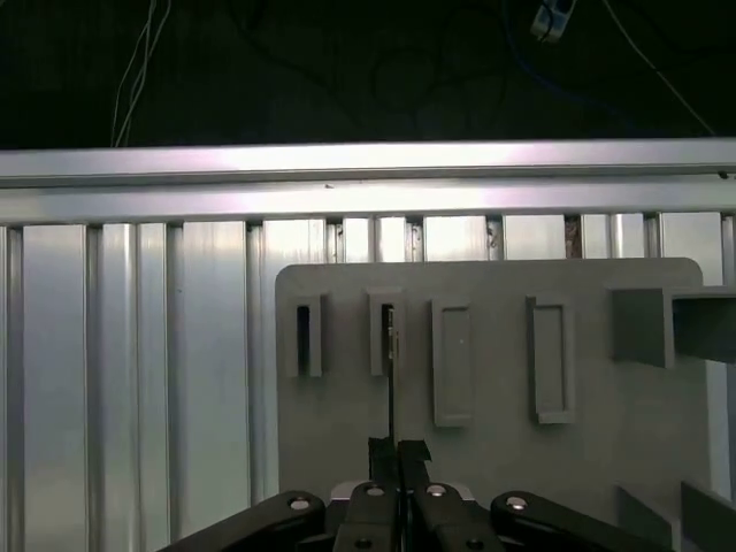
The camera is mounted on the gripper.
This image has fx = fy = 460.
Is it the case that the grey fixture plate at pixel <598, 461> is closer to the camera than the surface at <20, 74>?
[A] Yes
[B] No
A
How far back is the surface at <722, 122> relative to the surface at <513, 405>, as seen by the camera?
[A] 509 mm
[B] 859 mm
B
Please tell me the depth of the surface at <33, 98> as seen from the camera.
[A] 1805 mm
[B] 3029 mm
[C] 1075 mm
C
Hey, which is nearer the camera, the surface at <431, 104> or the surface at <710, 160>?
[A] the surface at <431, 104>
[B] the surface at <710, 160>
B
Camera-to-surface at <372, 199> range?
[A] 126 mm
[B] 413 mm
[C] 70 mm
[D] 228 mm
D
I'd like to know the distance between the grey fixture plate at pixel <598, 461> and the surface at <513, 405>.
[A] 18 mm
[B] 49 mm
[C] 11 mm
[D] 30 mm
B
